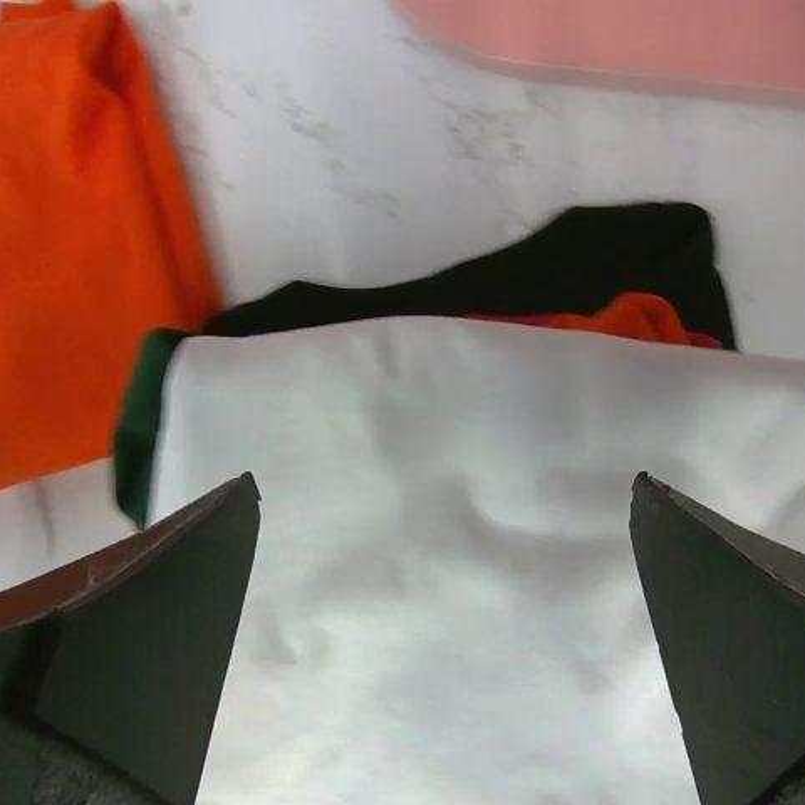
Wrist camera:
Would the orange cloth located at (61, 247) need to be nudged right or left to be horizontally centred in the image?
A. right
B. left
A
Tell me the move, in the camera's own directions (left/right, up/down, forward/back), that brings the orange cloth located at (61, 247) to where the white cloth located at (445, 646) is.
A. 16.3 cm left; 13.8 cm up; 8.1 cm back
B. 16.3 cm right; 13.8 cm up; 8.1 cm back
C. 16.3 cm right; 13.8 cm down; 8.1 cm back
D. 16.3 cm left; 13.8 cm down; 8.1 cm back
C
